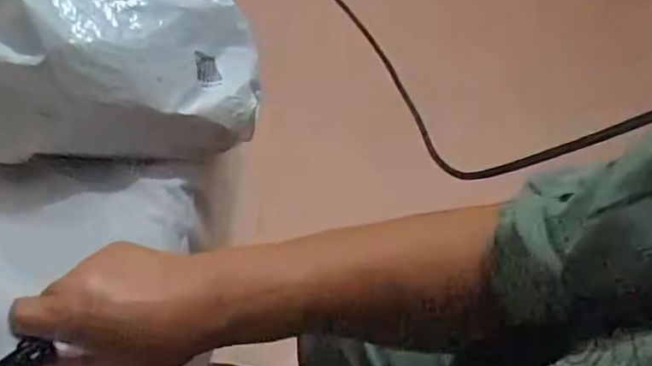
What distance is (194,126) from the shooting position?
45.0 centimetres

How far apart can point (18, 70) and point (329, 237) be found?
26.1 centimetres

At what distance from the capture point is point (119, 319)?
11.35 inches

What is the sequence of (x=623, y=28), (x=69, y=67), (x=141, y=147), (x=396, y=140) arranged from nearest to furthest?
(x=69, y=67), (x=141, y=147), (x=396, y=140), (x=623, y=28)

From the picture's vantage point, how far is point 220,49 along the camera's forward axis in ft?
1.641

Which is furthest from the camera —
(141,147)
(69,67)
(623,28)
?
(623,28)

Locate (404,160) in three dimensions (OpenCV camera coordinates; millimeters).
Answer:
(138, -44, 1145)

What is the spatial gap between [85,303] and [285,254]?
4.60 inches

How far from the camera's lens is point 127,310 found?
0.950ft

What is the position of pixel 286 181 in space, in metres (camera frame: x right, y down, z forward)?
(-0.084, -0.003, 1.087)

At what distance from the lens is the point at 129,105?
16.49 inches

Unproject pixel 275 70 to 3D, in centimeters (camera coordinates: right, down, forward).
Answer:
(-8.6, -17.5, 88.7)

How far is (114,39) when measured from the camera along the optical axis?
1.373ft

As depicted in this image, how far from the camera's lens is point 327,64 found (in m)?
0.906

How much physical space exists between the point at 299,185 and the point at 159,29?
675mm

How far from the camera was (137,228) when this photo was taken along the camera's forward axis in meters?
0.417

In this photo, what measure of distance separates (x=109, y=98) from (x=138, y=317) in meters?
0.193

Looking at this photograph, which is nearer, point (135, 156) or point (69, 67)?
point (69, 67)

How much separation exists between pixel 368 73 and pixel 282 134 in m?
0.180

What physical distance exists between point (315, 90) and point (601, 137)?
66.4cm

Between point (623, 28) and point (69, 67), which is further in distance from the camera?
point (623, 28)

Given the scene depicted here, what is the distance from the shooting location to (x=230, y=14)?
519mm
